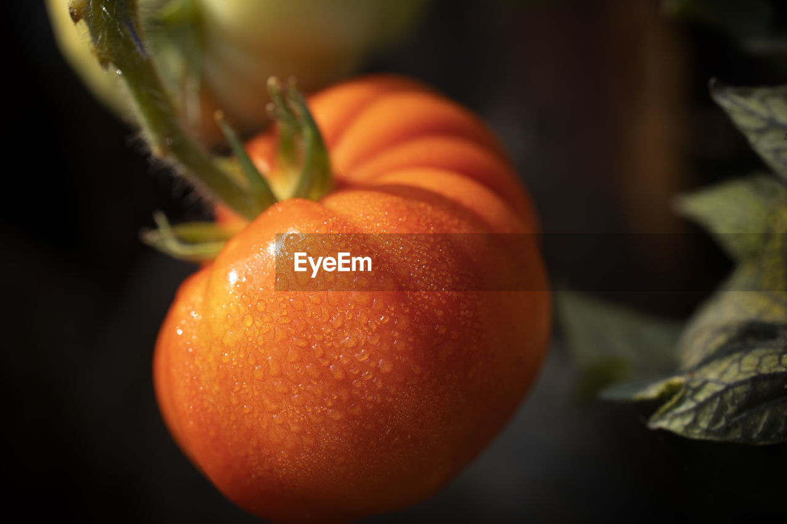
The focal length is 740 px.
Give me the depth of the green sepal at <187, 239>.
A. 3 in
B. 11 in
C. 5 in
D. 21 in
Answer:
C
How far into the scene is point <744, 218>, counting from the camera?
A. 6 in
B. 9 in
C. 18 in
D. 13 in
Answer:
A
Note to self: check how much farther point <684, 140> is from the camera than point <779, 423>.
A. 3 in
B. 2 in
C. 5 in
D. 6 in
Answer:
A
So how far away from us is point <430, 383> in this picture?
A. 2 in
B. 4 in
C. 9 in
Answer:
B
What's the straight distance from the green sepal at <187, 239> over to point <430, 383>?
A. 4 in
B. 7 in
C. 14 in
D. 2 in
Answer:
D
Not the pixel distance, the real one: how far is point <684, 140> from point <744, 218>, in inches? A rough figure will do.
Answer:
2 in
